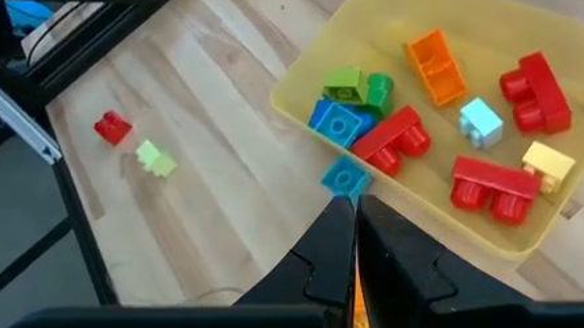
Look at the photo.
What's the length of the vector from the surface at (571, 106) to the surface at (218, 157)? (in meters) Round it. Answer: 0.35
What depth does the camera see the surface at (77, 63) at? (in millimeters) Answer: 631
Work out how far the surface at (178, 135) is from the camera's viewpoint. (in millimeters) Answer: 517
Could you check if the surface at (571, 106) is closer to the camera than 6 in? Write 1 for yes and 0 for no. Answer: 0
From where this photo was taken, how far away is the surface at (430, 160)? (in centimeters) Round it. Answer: 38
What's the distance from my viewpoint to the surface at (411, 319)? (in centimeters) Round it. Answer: 7
